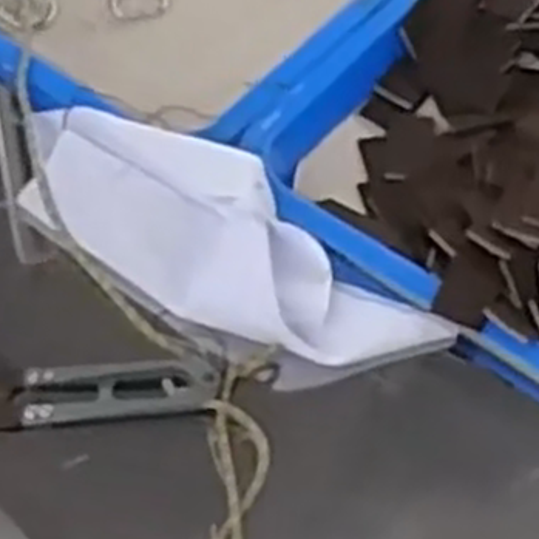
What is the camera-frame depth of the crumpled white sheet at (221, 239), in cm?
47.0
